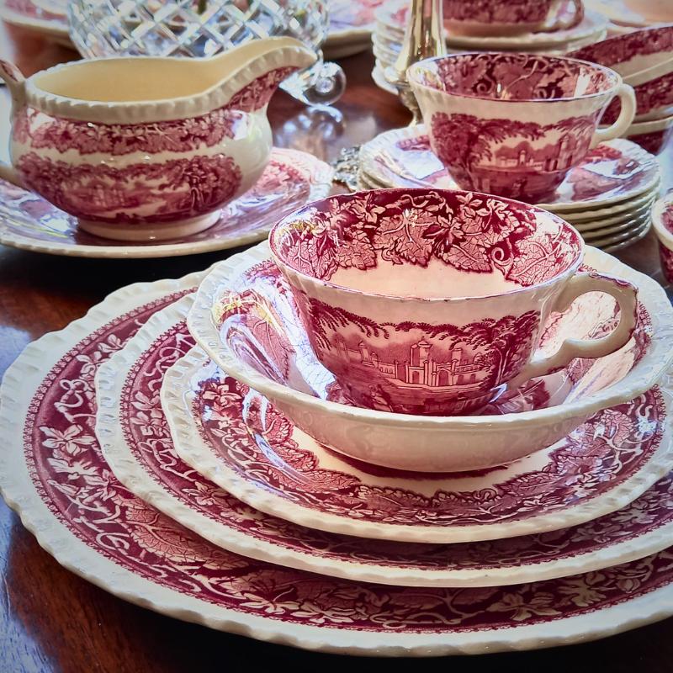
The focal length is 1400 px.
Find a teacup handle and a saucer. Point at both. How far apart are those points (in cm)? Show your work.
Teacup handle: at (586, 345), depth ~ 42.6 cm
Saucer: at (572, 195), depth ~ 62.3 cm
Gap across the image ~ 7.1 cm
Depth gap = 62.3 - 42.6 = 19.7 cm
Total distance = sqrt(gap across the image**2 + depth gap**2) = sqrt(7.1**2 + 19.7**2) = 20.9 cm
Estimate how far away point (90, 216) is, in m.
0.578
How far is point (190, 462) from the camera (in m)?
0.408
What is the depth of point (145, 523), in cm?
40.1
